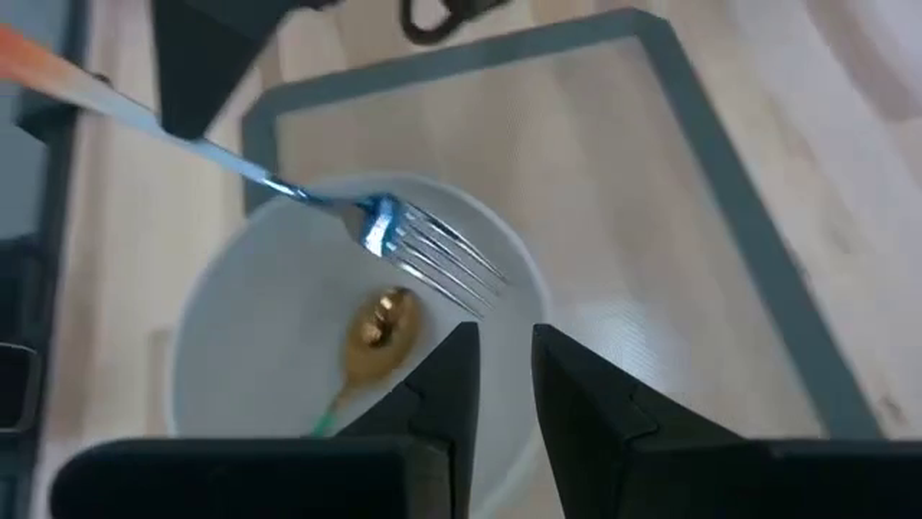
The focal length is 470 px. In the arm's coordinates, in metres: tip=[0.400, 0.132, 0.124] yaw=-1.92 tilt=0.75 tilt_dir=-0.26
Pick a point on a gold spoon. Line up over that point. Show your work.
Gold spoon: at (382, 333)
Where the gripper would land: (505, 401)
Gap right in the image: about -0.062 m
Gap up in the image: about 0.033 m
Image right, in the arm's axes = (cos(yaw), sin(yaw)) = (cos(-1.92), sin(-1.92)) = (-0.342, -0.940)
Image up, in the arm's axes = (-sin(yaw), cos(yaw)) = (0.940, -0.342)
Move = gap right * image right + gap up * image up = -0.062 * (-0.342, -0.940) + 0.033 * (0.940, -0.342) = (0.052, 0.047) m
Goal = tip + move = (0.400, 0.132) + (0.052, 0.047) = (0.452, 0.179) m
Distance to move = sqrt(0.052^2 + 0.047^2) = 0.070 m
Lined up before the move (within 0.02 m)? 0.070 >= 0.02, so no
